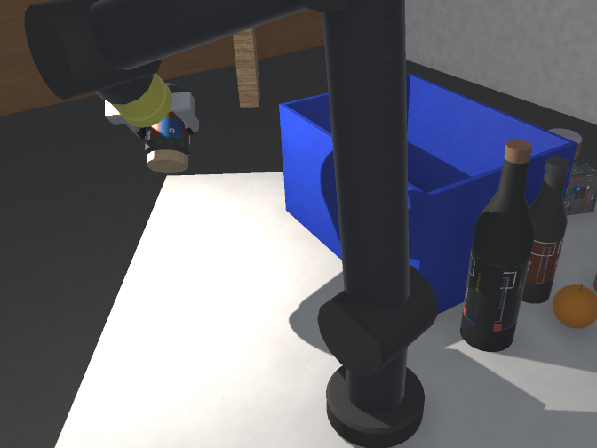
<question>How far off is the bottle located at <499, 258> from whoever took this picture in inches? Answer in JSON.</question>
<answer>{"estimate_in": 28.7}</answer>
<question>The point at <504, 338> is how far from the camera in inches? Answer in JSON.</question>
<answer>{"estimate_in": 31.5}</answer>
<question>Find out if the point at <322, 411> is farther than 60 in from the camera
Answer in JSON.</question>
<answer>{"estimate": false}</answer>
<question>Is the point at <416, 416> more distant from the camera than 10 in? Answer in JSON.</question>
<answer>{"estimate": true}</answer>
